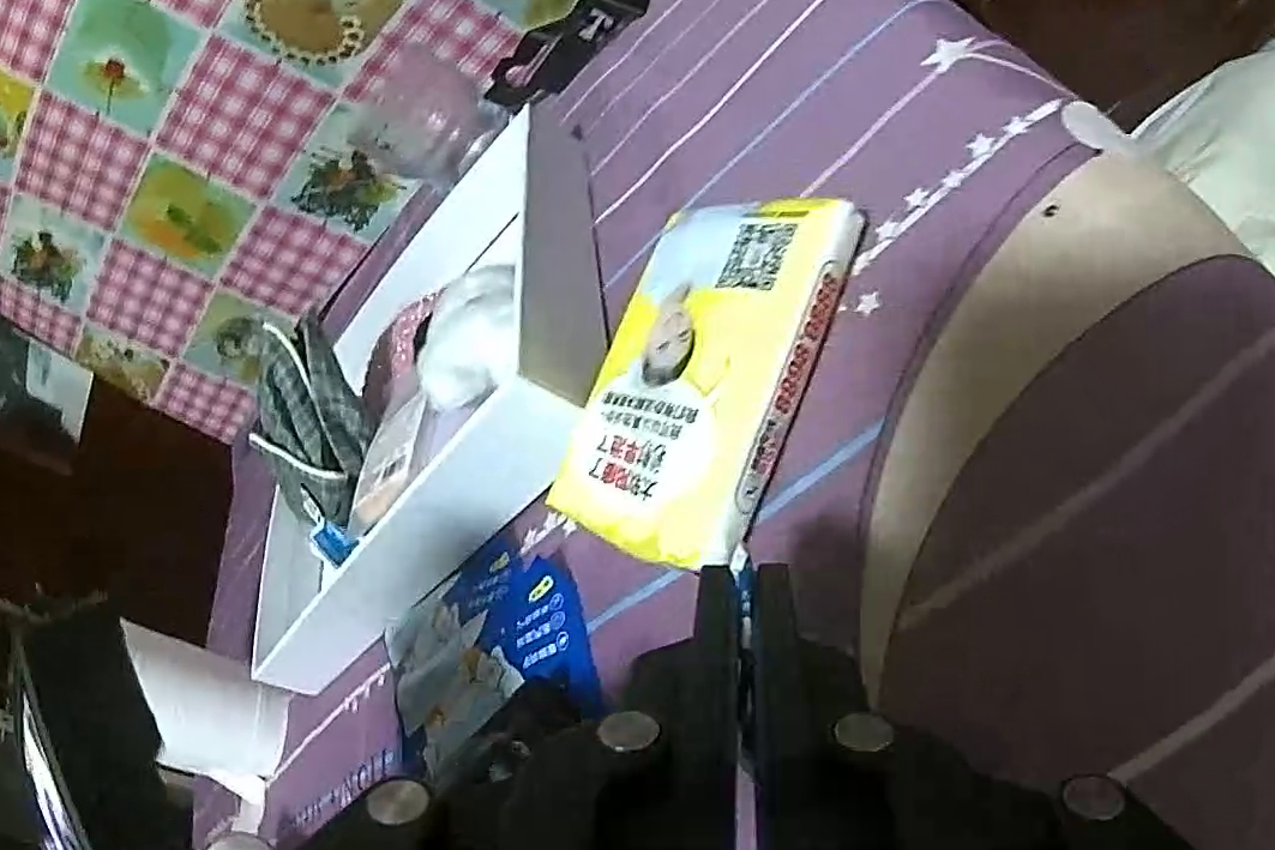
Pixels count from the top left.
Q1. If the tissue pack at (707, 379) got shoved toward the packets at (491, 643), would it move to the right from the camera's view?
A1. no

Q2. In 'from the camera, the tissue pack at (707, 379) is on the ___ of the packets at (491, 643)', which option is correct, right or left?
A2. right

